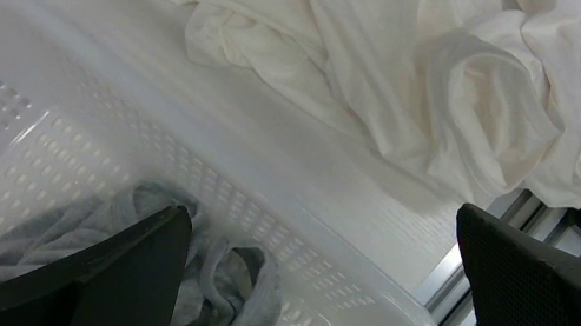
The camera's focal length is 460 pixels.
In this photo, which way must the white garment at column 376, row 20 travel vertically to reach the cloth at column 228, row 308: up or down?
Answer:
Down.
Moving the white basket at column 46, row 124 horizontally to reach the white garment at column 376, row 20: right or left?
Answer:
Right.
To narrow the gripper's gap from the cloth at column 228, row 308, is a move to the left or to the right needed?
Answer:
Left.
Is the white basket at column 46, row 124 down or up from the cloth at column 228, row 308 as it appears in the image?
Answer:
Up.
